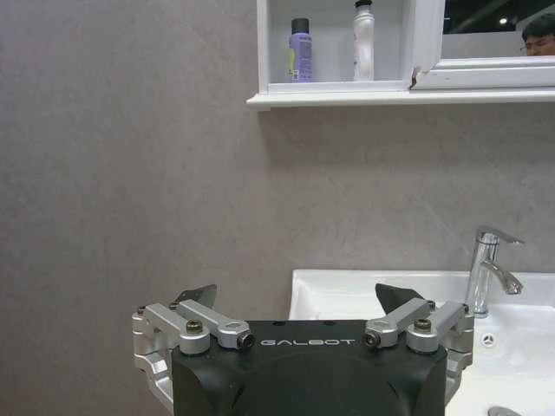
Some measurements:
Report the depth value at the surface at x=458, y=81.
The surface at x=458, y=81 sits about 59.6 centimetres away.

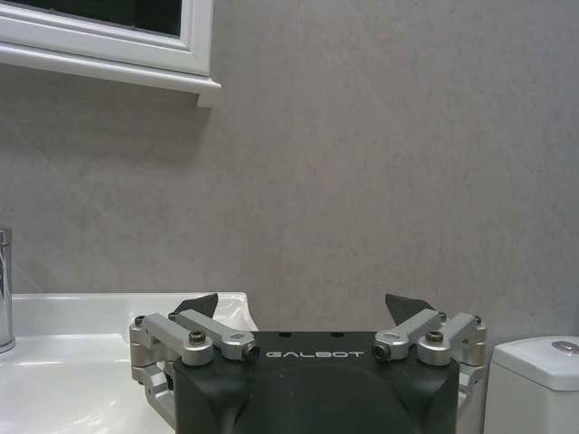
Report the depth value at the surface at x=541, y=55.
The surface at x=541, y=55 sits about 95.2 centimetres away.

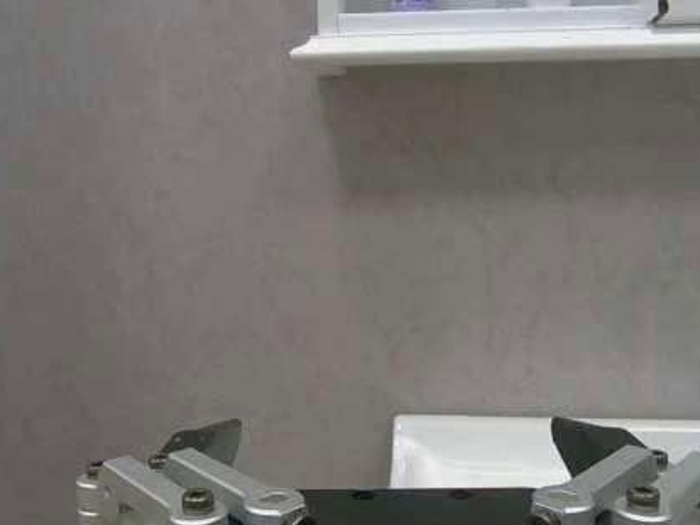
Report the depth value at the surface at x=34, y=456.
The surface at x=34, y=456 sits about 80.9 centimetres away.

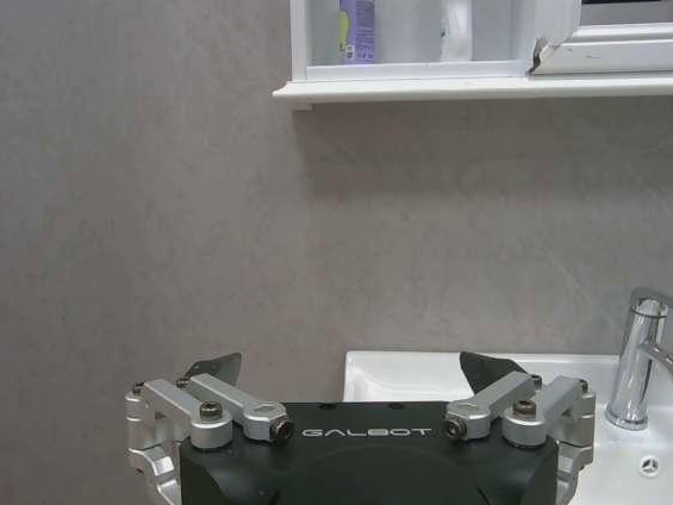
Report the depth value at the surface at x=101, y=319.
The surface at x=101, y=319 sits about 76.6 centimetres away.

